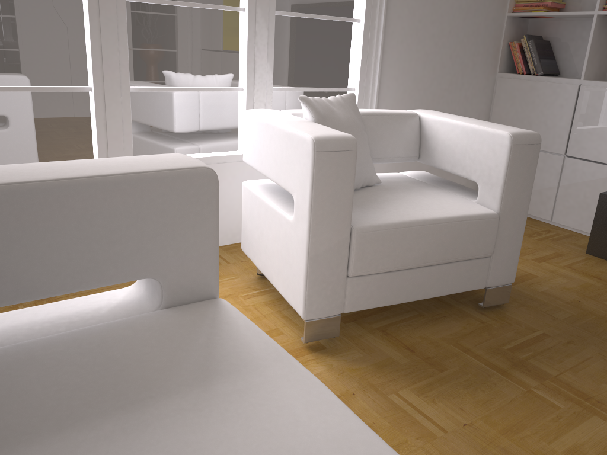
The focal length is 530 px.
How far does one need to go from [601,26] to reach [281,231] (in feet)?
9.00

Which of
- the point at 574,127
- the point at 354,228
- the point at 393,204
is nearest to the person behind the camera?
the point at 354,228

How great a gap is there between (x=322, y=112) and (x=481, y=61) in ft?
7.11

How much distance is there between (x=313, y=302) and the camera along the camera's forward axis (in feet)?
6.57

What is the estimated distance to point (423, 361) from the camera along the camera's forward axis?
79.7 inches

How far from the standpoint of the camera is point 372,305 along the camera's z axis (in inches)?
84.0

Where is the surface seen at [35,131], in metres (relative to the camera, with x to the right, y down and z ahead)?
(-1.22, -0.38, 2.39)

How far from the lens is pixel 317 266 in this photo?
196 centimetres

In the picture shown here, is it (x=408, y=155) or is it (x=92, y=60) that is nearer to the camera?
(x=92, y=60)

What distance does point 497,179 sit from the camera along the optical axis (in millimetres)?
2267

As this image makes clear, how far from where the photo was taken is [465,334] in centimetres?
224

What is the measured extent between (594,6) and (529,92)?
2.27 ft

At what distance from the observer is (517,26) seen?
13.1 ft

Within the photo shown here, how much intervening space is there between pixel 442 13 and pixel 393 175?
142 centimetres

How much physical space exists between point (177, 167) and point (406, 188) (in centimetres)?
155

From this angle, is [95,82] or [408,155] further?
[408,155]

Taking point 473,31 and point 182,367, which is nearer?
point 182,367

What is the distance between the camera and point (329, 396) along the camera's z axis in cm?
97

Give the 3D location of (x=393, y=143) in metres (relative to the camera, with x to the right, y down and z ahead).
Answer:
(0.45, -0.37, 2.66)

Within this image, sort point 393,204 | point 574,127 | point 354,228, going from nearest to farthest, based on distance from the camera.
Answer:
point 354,228 < point 393,204 < point 574,127

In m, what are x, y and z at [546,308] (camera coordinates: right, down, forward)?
(1.16, 0.44, 2.52)

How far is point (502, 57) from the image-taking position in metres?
3.99

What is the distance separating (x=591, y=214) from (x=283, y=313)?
7.92ft
